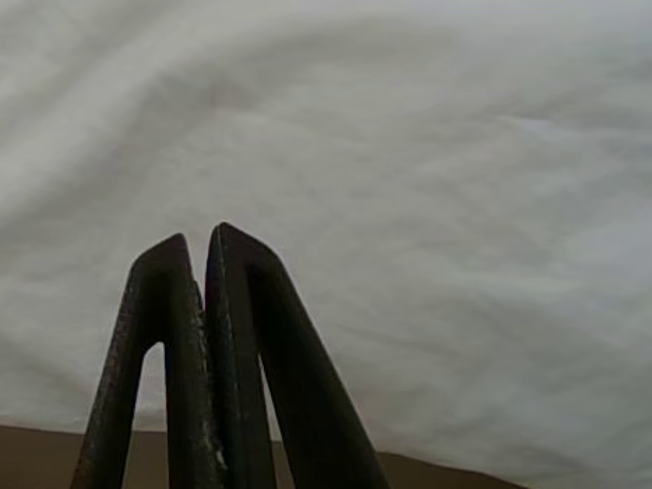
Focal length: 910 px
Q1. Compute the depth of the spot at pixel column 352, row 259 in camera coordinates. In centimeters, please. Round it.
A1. 40

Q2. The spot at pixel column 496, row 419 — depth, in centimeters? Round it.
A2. 43

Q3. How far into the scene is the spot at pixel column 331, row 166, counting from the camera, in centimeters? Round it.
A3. 39

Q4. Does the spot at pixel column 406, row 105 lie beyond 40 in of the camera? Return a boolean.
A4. false

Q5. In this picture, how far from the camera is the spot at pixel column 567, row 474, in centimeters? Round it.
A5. 45

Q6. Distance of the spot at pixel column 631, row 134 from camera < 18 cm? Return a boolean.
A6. false

